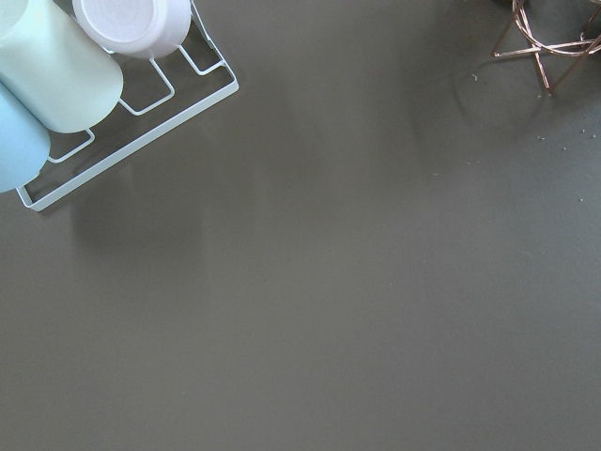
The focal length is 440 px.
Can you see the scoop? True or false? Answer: false
